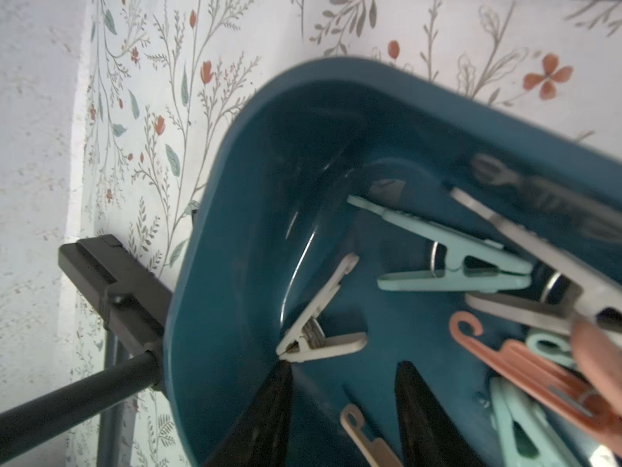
Looking at a see-through print of this image from behind, is the whitish clothespin near (x=304, y=344) to the right or left of the pale clothespin near (x=540, y=450)?
right

Which appears later when sweeping across the photo from left to right, the whitish clothespin near (x=304, y=344) or the pale clothespin near (x=540, y=450)?
the pale clothespin

If the robot's leftward approach in the camera view was meant to end in line with the peach-pink clothespin near (x=617, y=399), which error did it make, overshot or stopped short?
overshot

